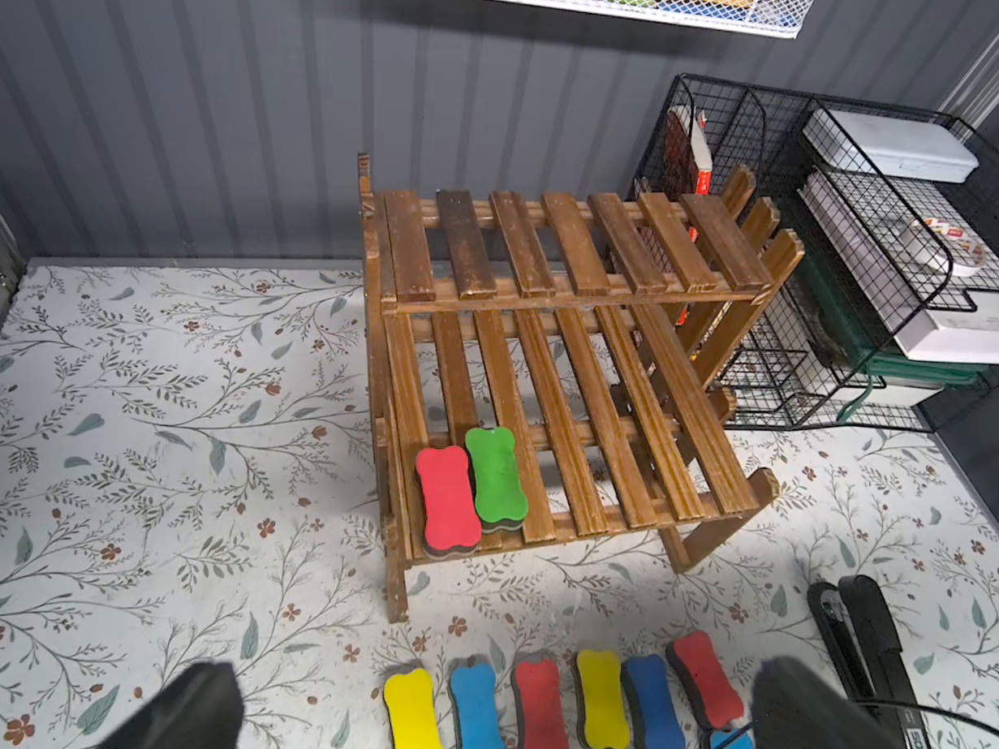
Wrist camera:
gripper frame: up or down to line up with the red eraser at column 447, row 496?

down

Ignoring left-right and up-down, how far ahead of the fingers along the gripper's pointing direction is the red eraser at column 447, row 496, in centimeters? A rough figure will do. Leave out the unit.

24

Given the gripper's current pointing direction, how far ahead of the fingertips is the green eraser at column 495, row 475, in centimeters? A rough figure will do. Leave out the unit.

26

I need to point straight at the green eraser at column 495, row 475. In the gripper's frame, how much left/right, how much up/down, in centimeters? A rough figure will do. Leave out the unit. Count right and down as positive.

[1, 15]

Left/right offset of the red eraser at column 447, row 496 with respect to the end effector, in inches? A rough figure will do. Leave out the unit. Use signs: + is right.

-1

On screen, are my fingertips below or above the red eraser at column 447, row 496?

below

